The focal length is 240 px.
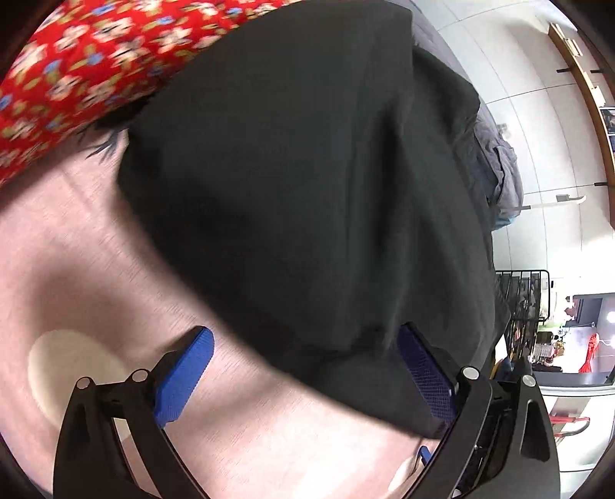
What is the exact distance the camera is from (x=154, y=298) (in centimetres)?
9.7

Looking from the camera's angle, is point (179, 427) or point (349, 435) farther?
point (349, 435)

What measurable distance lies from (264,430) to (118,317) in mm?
113

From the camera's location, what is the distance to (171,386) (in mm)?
64

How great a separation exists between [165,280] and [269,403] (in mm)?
96

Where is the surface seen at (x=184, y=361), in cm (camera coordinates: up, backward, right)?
(-4.0, -7.7, -4.7)

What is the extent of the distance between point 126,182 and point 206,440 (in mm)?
151

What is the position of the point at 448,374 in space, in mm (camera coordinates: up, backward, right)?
(-43, -68, 53)

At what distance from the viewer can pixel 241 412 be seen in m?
0.116

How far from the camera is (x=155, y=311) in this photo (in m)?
0.097

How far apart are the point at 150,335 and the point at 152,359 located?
0.013 metres

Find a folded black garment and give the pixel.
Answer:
(307,199)

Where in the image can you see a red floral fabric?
(76,70)

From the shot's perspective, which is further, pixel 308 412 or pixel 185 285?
pixel 308 412

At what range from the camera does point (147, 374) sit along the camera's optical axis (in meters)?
0.063

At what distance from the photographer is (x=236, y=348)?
0.120 m

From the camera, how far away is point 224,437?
0.107 meters

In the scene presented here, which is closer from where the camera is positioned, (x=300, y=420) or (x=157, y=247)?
(x=157, y=247)

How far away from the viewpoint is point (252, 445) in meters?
0.116
